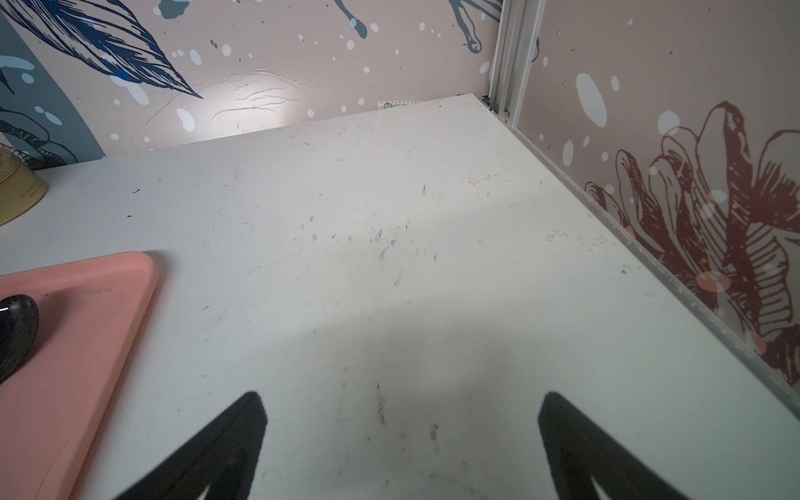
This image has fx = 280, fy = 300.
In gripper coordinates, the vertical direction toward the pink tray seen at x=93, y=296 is down.
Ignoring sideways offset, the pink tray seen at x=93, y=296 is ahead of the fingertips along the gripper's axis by 12.0 cm.
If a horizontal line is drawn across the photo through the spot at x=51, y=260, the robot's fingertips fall below it.
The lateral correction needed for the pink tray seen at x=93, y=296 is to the left.
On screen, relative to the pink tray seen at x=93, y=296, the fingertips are lower.
